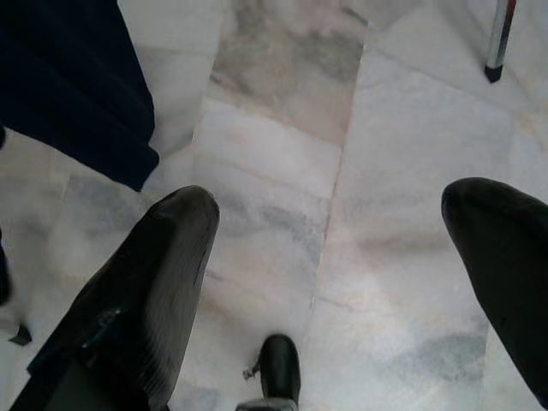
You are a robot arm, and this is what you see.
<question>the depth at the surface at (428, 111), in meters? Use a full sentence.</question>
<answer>Measured from the camera, the surface at (428, 111) is 0.701 meters away.</answer>
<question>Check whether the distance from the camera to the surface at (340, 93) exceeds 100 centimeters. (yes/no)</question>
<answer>no</answer>
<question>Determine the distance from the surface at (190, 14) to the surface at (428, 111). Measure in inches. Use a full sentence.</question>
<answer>The straight-line distance between the surface at (190, 14) and the surface at (428, 111) is 22.0 inches.</answer>
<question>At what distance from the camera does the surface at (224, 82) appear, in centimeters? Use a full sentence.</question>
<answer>Seen from the camera, the surface at (224, 82) lies at a depth of 73.4 centimeters.</answer>
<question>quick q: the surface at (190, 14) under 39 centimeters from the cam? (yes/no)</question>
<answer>no</answer>
